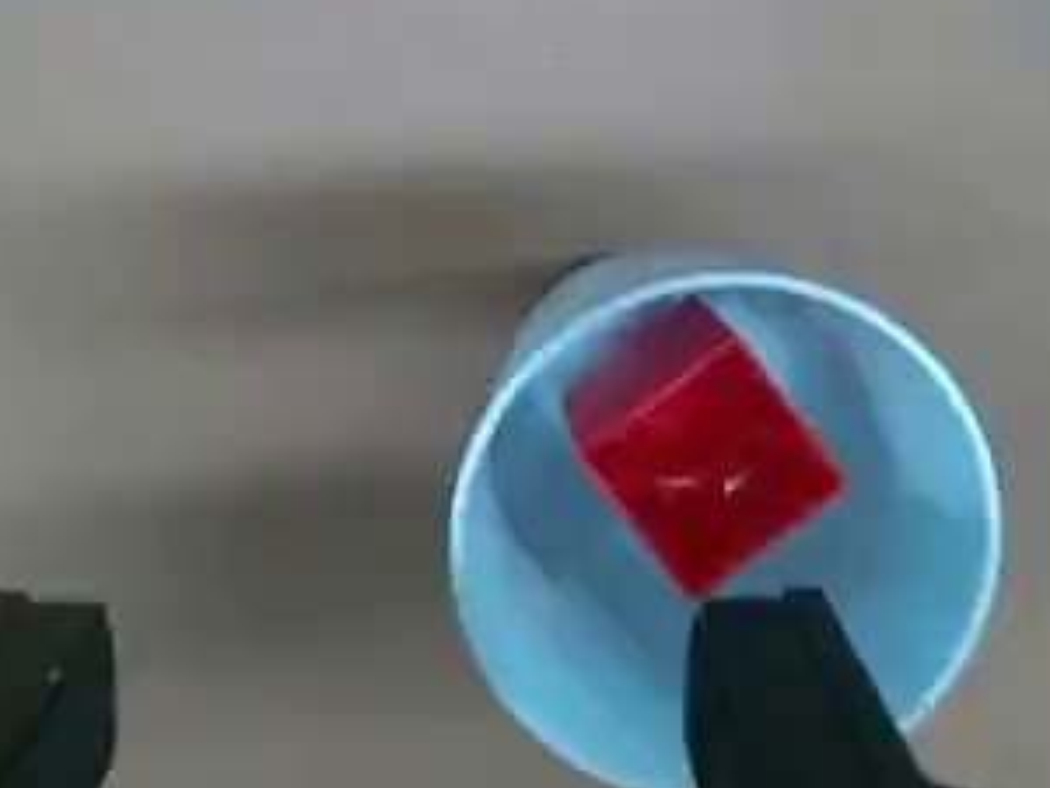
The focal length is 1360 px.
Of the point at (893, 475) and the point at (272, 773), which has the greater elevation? The point at (893, 475)
